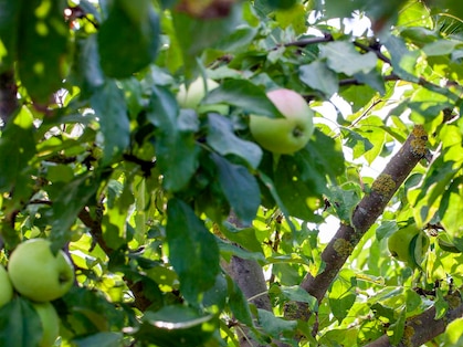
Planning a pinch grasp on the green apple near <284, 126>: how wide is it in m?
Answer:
0.07 meters
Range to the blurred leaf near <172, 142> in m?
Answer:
1.28 meters
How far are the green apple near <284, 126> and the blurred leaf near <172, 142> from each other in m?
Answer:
0.15 meters
